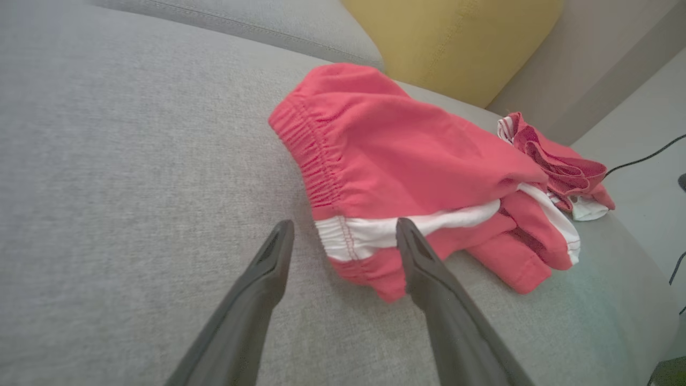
| the spot at x=367, y=130 distance to camera | 14 cm |
| the spot at x=450, y=320 depth estimate | 7 cm |
| the spot at x=248, y=102 vs the spot at x=75, y=215 closest | the spot at x=75, y=215 |
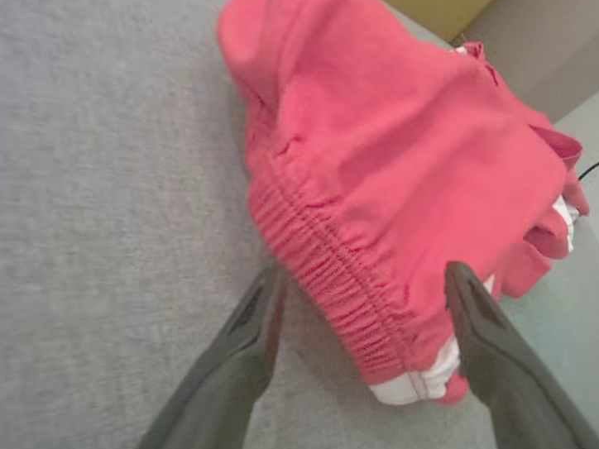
| the spot at x=60, y=322 distance to camera | 11 cm |
| the spot at x=203, y=253 depth estimate | 14 cm |
| the spot at x=280, y=413 vs the spot at x=470, y=297 closest | the spot at x=470, y=297 |
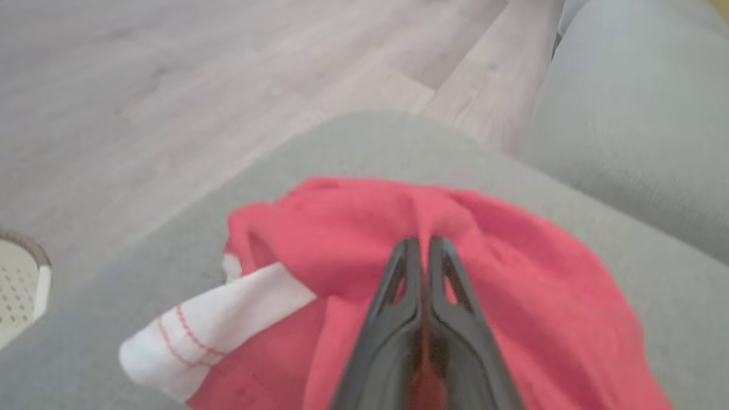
| the spot at x=386, y=43 distance to camera | 130 cm |
| the spot at x=542, y=195 depth estimate | 32 cm |
| the spot at x=191, y=10 vs the spot at x=34, y=55 closest | the spot at x=34, y=55 |
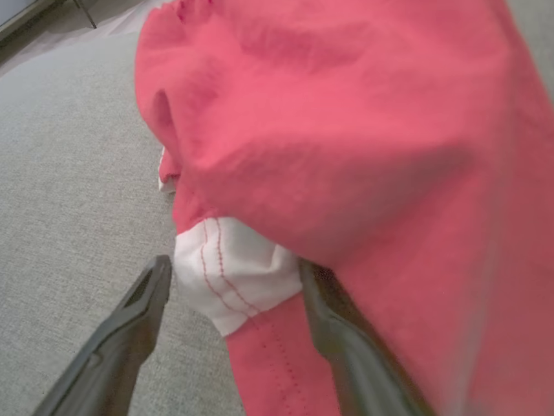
| the spot at x=219, y=166 distance to camera | 8 cm |
| the spot at x=68, y=252 depth estimate | 15 cm |
